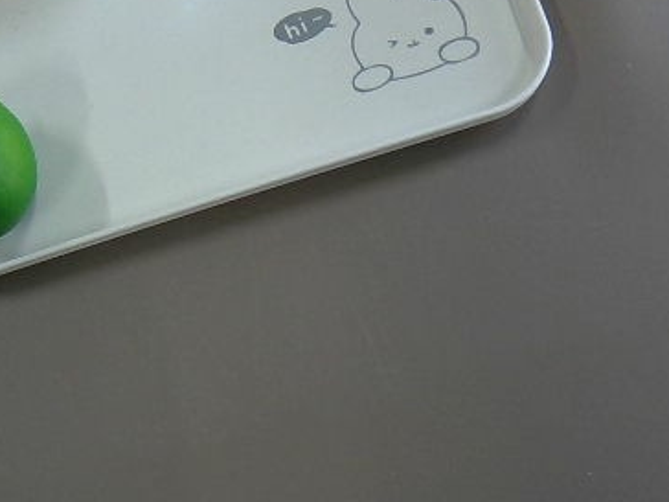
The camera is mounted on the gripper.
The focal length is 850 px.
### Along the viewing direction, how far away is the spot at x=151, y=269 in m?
0.393 m or so.

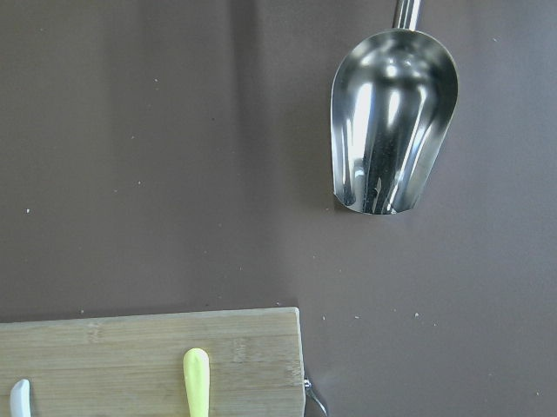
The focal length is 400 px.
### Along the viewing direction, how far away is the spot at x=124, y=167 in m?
0.374 m or so.

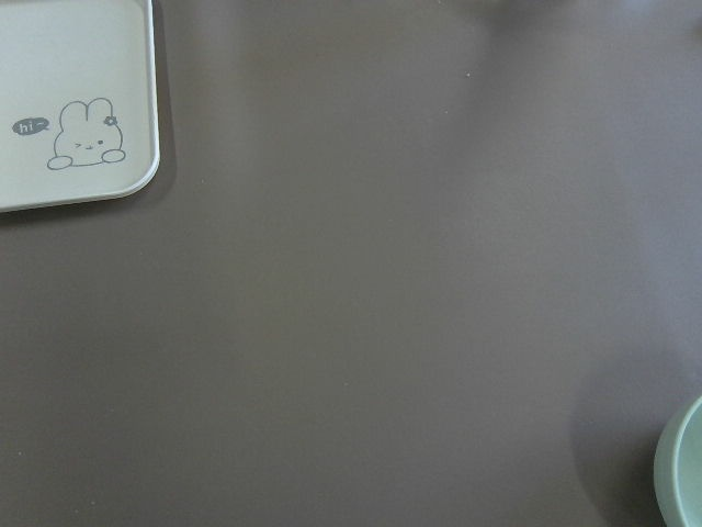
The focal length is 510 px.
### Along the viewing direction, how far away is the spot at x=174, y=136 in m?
0.415 m or so.

